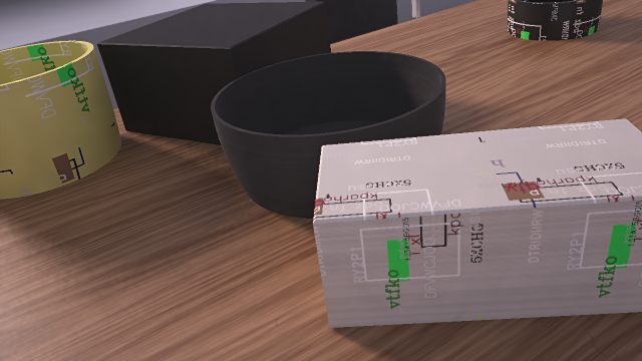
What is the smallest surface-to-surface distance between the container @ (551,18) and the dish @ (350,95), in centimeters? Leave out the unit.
18
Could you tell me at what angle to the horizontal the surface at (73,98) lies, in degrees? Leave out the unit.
90
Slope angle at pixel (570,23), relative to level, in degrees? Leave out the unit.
88
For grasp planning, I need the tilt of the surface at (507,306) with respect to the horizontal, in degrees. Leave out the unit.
90
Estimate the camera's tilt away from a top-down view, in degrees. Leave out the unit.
61
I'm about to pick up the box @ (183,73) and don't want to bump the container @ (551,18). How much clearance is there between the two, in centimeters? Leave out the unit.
17
